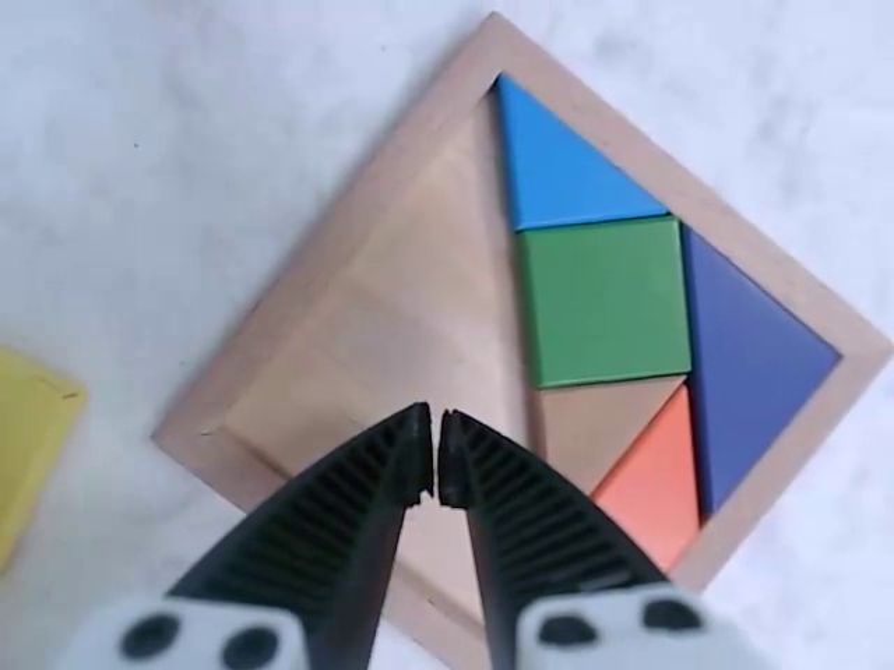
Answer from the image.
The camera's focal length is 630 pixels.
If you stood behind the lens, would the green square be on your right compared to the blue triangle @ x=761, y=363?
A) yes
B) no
B
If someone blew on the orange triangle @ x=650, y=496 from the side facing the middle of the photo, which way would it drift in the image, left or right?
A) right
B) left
A
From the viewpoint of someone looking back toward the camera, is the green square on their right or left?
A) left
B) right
A
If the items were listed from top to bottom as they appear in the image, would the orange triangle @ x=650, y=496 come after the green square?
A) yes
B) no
A
